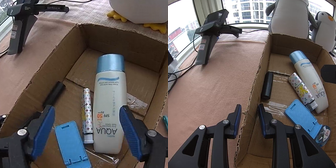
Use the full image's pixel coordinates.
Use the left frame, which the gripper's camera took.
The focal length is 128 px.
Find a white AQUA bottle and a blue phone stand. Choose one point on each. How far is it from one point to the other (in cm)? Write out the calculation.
White AQUA bottle: at (110, 111), depth: about 15.9 cm
Blue phone stand: at (71, 146), depth: about 16.4 cm
Gap across the image: about 7.7 cm
Depth gap = 16.4 - 15.9 = 0.5 cm
Straight-line distance = sqrt(gap across the image^2 + depth gap^2) = sqrt(7.7^2 + 0.5^2) = 7.7 cm
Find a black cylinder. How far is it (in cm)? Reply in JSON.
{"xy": [55, 95], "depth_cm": 21.0}
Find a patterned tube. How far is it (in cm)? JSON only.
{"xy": [87, 115], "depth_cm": 17.9}
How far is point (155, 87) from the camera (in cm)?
18.3
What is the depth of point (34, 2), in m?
0.27
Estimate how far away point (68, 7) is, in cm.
36.0
